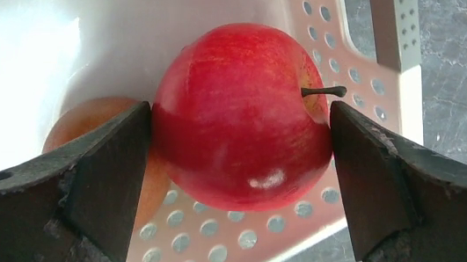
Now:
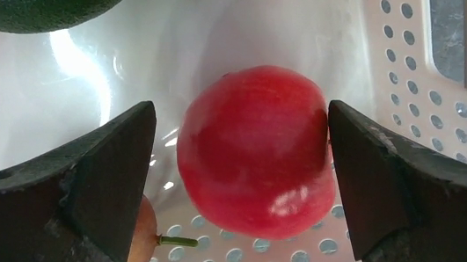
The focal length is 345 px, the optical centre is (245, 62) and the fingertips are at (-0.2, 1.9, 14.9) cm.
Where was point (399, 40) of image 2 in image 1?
[317, 16]
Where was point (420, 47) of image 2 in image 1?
[336, 22]
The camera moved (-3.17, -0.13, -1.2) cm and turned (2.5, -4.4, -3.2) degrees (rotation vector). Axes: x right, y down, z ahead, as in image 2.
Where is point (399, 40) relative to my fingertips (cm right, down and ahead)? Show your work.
In image 1: (317, 16)
Lens distortion: small
With the camera's turn undone = (317, 16) rotated by (-2.5, 4.4, 3.2) degrees = (347, 35)
Parallax in x = 347 - 399 = -52 px
Pixels from centre = 347 - 245 = 102 px
Depth = (focal length * move right - pixels from centre * move ahead) / parallax = (345 * (-3.17) - 102 * (-1.2)) / (-52) = (-1093.65 - (-122.4)) / (-52) = -971.25 / (-52) = 18.7 cm
Right of the camera = (x - centre x) * depth / focal length = (399 - 245) * 18.7 / 345 = 8.3 cm
Down from the camera = (y - centre y) * depth / focal length = (40 - 62) * 18.7 / 345 = -1.2 cm
From the fingertips = (right, down, depth) - fingertips = (8.3, -1.2, 18.7) - (-0.2, 1.9, 14.9) = (8.5, -3.1, 3.8) cm
If I closed now, would that point be between the fingertips? no
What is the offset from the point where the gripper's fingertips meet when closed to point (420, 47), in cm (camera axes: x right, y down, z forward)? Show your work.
In image 1: (336, 22)
Lens distortion: small
With the camera's turn undone = (336, 22) rotated by (-2.5, 4.4, 3.2) degrees = (366, 42)
Parallax in x = 366 - 420 = -54 px
Pixels from centre = 366 - 245 = 121 px
Depth = (focal length * move right - pixels from centre * move ahead) / parallax = (345 * (-3.17) - 121 * (-1.2)) / (-54) = (-1093.65 - (-145.2)) / (-54) = -948.45 / (-54) = 17.6 cm
Right of the camera = (x - centre x) * depth / focal length = (420 - 245) * 17.6 / 345 = 8.9 cm
Down from the camera = (y - centre y) * depth / focal length = (47 - 62) * 17.6 / 345 = -0.8 cm
From the fingertips = (right, down, depth) - fingertips = (8.9, -0.8, 17.6) - (-0.2, 1.9, 14.9) = (9.1, -2.7, 2.7) cm
If I closed now, would that point be between the fingertips? no
